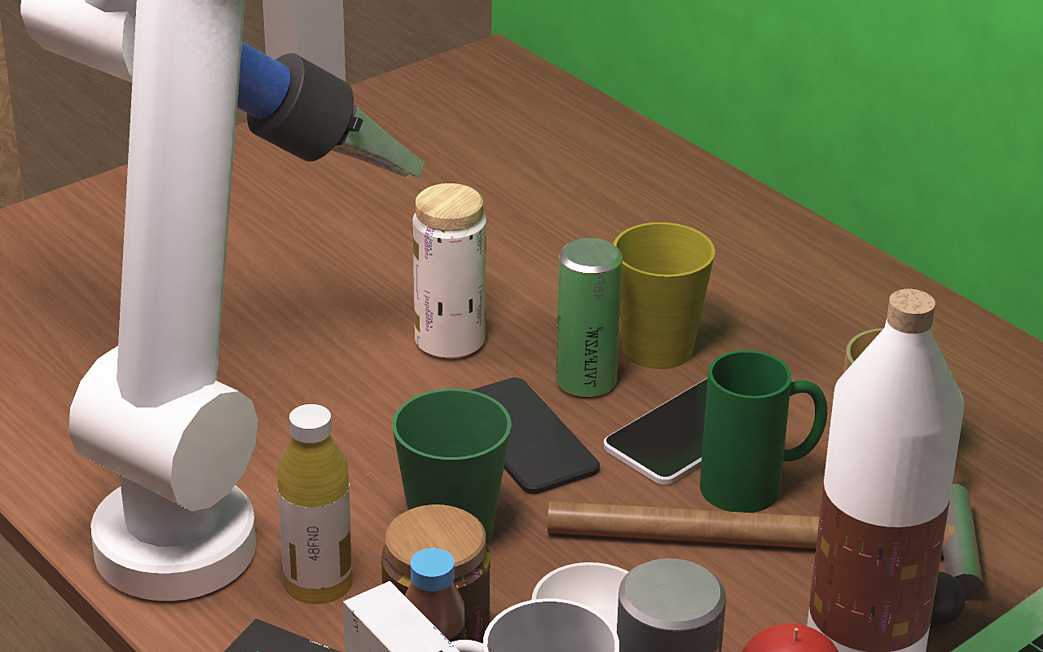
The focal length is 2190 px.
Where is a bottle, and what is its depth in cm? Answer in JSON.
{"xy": [887, 487], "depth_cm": 147.7}
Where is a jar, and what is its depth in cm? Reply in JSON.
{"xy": [449, 270], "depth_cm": 186.5}
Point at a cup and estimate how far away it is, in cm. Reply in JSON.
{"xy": [662, 292], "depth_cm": 185.8}
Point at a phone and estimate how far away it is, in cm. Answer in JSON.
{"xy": [539, 441], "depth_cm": 181.3}
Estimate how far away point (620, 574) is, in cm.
164.6
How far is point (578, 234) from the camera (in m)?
2.100
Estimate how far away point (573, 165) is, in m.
2.209
